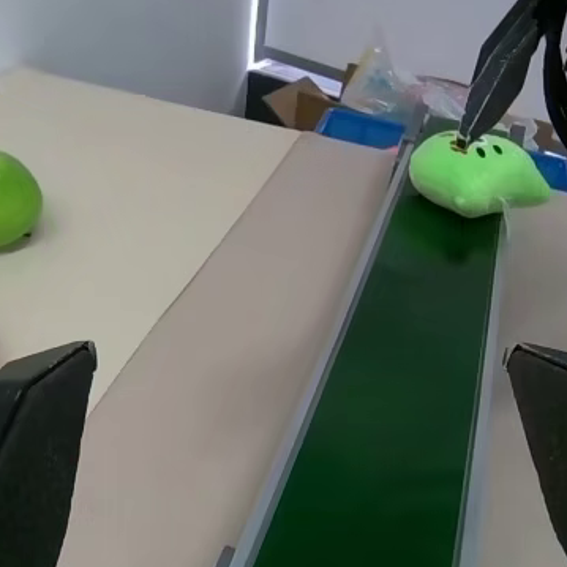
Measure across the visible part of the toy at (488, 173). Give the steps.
True size ≈ 9.8 cm
Endpoints: (409, 173), (542, 173)
Apparent size = 542 - 409 = 133 px
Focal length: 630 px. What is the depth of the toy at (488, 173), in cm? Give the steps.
Depth = focal length × true size / apparent size = 630 × 9.8 / 133 = 46.4 cm
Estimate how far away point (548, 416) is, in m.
0.092
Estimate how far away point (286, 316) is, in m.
0.469
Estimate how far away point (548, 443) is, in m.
0.092
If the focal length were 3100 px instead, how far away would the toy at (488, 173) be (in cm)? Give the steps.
Depth = focal length × true size / apparent size = 3100 × 9.8 / 133 = 228.4 cm
